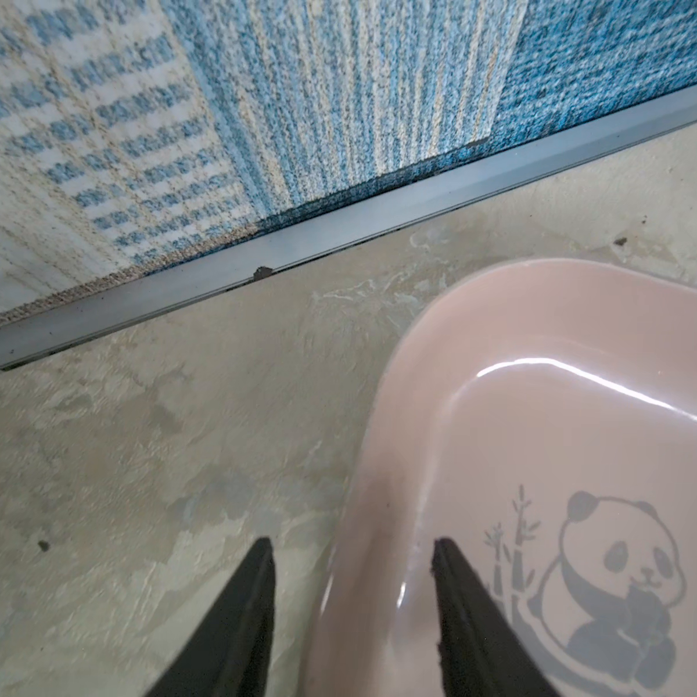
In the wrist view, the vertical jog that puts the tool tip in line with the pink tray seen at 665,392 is 1.6 centimeters up.
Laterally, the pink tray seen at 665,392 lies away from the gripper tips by 10.0 centimeters to the right.
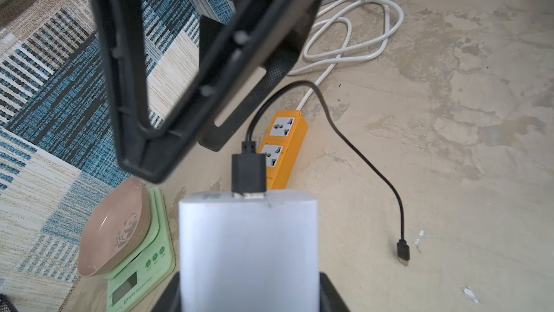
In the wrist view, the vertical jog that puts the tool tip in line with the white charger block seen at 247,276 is 2.7 centimeters up.
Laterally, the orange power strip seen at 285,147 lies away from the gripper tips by 4.7 centimeters to the right.
